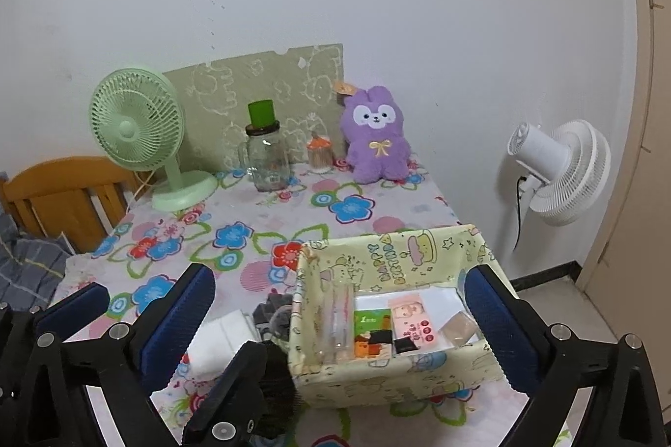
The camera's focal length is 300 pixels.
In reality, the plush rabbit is 0.122 m wide.
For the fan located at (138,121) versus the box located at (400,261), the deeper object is the fan.
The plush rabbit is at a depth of 0.623 m.
